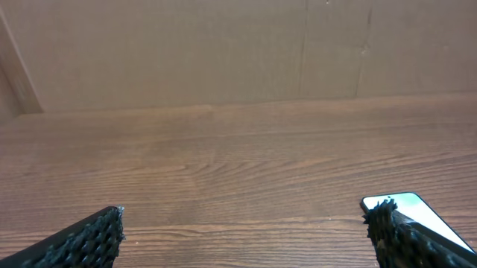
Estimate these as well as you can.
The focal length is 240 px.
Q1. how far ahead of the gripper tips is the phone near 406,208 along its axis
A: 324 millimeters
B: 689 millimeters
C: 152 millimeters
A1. C

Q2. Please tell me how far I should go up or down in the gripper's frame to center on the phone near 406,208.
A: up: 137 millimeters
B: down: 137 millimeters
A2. B

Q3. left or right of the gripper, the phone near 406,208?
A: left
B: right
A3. B

